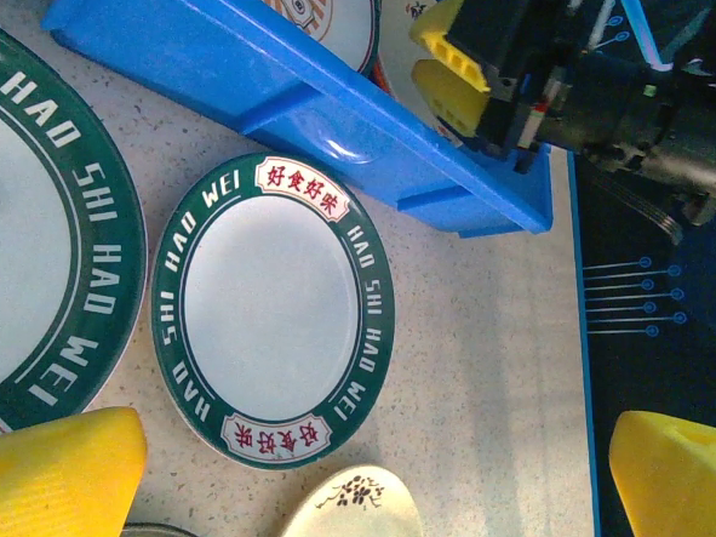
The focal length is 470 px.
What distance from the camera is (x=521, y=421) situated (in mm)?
531

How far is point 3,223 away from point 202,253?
8.4 cm

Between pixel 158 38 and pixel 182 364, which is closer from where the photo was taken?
pixel 158 38

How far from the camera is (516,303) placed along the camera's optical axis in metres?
0.558

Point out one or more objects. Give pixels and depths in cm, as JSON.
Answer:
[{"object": "green-rimmed plate", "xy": [273, 312], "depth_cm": 27.9}]

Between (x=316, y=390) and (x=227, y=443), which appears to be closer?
(x=227, y=443)

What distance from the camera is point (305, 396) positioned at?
288 mm

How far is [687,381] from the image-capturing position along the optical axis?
682 millimetres

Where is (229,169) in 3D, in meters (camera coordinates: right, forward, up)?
(-0.068, 0.250, 0.053)

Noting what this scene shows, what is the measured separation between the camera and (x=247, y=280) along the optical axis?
26.7cm

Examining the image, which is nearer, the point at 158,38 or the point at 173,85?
the point at 158,38

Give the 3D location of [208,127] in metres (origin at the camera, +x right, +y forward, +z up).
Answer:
(-0.083, 0.265, 0.079)

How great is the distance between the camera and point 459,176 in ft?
0.944

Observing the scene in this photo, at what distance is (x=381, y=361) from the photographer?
33.0 cm

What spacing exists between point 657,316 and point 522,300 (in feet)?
1.011

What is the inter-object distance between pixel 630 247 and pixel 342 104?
71.3 cm

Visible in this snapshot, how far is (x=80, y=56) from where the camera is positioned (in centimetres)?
21.7

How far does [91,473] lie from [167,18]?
16.6 centimetres
